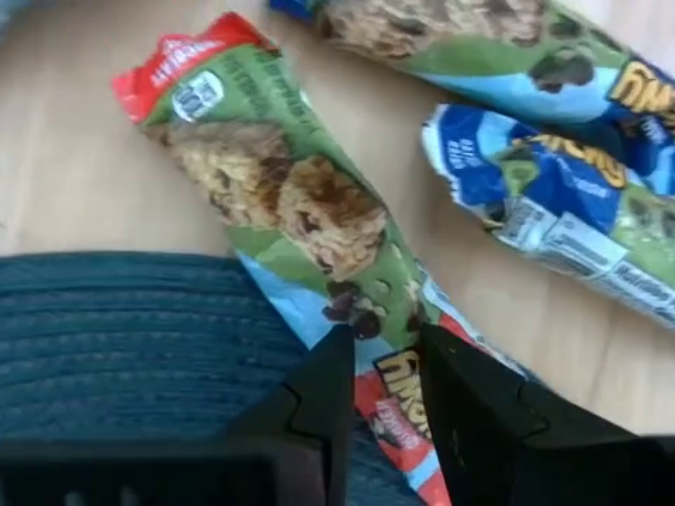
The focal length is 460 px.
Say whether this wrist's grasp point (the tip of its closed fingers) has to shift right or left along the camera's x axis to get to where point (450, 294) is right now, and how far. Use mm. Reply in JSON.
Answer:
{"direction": "right", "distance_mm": 22}

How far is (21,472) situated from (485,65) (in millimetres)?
116

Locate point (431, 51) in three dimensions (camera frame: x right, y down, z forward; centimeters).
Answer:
(2.3, -4.9, 11.0)

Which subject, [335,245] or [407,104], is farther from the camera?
[407,104]

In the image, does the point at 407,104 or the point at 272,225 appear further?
the point at 407,104

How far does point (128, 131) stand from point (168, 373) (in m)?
0.061

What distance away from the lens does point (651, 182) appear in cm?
12.2

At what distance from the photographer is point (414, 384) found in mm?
110

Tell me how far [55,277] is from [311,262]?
0.062 metres

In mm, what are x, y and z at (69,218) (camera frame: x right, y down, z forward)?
(-65, -8, 110)

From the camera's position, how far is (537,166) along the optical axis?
0.363 ft

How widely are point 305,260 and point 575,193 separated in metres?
0.068

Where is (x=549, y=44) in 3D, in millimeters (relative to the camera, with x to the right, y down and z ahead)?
(52, -51, 111)

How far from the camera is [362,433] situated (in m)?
0.123

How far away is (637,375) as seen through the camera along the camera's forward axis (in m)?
0.150

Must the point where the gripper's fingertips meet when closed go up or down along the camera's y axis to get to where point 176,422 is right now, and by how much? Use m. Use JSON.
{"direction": "down", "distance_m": 0.022}

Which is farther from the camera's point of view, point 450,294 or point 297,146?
point 450,294

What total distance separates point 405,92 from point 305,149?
0.148ft

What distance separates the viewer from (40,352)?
107 mm

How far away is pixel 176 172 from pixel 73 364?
53 mm

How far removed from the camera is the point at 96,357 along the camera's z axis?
11.0cm

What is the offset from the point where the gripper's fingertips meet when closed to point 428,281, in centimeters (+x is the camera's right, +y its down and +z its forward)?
(1.2, -1.3, 0.6)

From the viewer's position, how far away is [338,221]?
101 millimetres

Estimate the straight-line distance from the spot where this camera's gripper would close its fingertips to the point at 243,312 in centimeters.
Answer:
3.7

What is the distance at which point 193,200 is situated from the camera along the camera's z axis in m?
0.117
